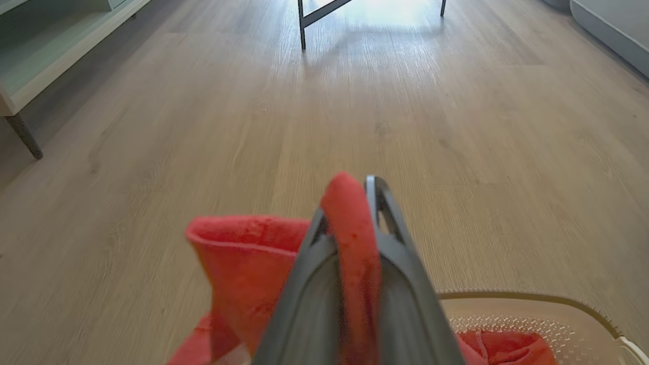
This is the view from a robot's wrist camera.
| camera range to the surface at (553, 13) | 1.613 meters |
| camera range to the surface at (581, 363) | 0.480 meters |
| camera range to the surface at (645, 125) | 0.966 meters |
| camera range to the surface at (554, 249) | 0.712 meters |
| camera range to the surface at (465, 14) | 1.626 meters |
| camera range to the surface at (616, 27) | 1.198 meters |
